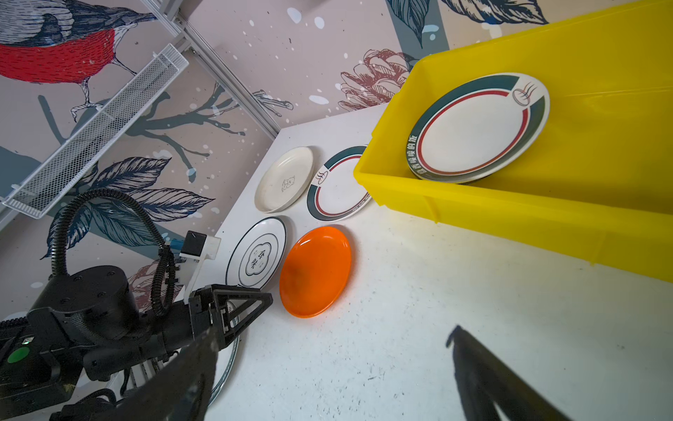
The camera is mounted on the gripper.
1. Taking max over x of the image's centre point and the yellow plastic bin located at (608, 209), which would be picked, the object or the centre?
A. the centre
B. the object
B. the object
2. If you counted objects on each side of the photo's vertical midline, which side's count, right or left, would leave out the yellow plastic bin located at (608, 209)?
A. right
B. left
B. left
